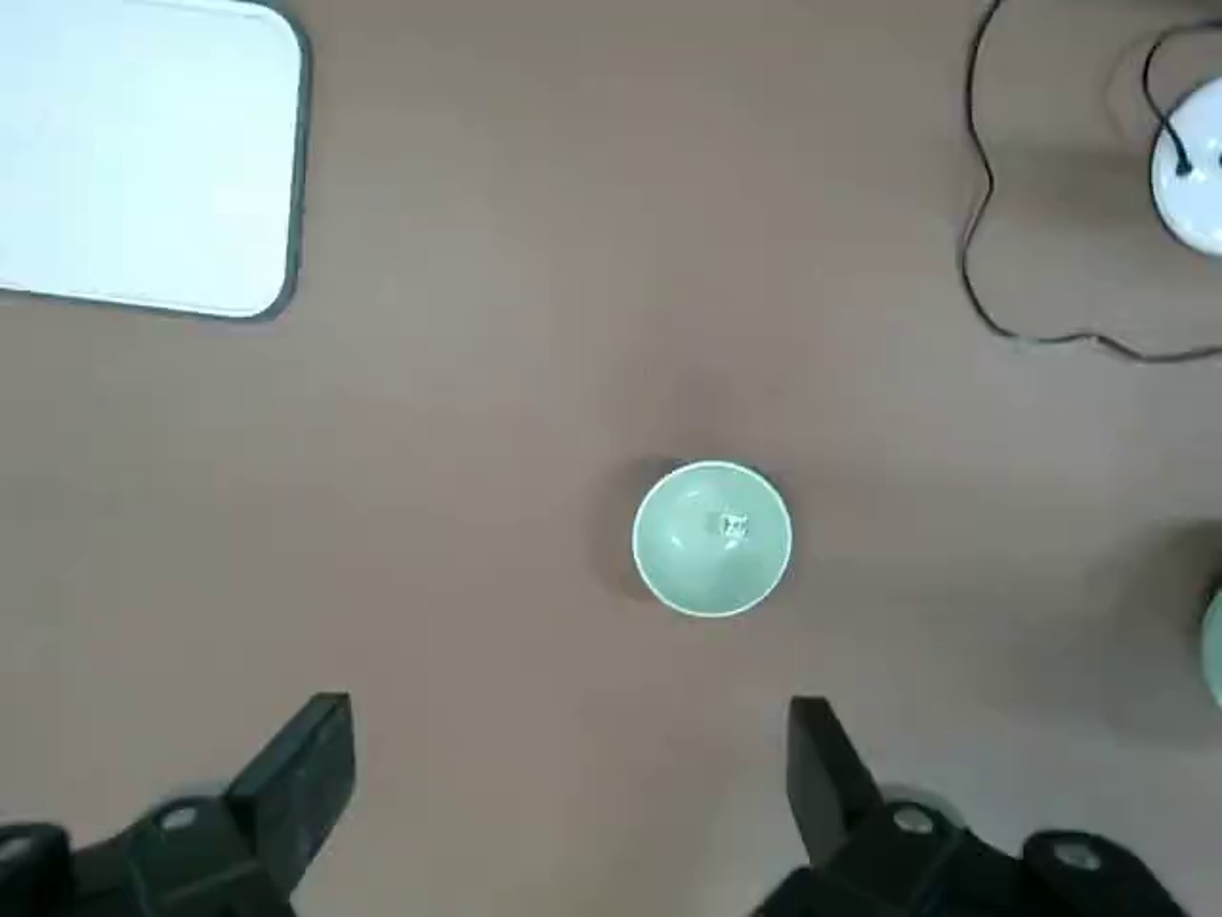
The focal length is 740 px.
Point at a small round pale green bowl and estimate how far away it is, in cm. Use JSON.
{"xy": [711, 537], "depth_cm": 60.4}
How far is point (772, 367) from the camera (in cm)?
60.0
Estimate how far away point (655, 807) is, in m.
0.643
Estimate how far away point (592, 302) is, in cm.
59.6
